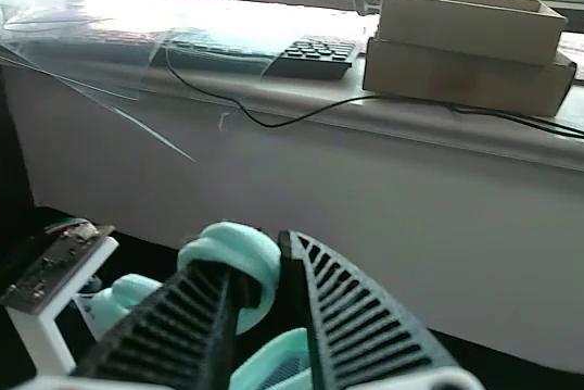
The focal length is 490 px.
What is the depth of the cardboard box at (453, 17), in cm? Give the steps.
Actual size ≈ 15.3 cm
Opposite edges: (381, 6), (559, 35)
Size in pixels = √((559 - 381)² + (35 - 6)²) = 180 px
Distance = focal length × actual size / size in pixels = 490 × 15.3 / 180 = 41.6 cm
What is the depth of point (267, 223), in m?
0.553
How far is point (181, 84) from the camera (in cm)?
50.0
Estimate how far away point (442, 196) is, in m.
0.466
